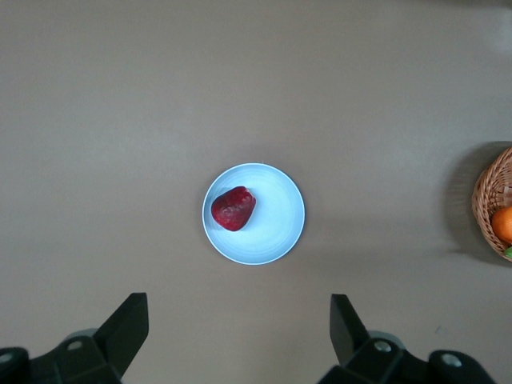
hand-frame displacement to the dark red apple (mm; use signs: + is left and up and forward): [36, 6, 381]
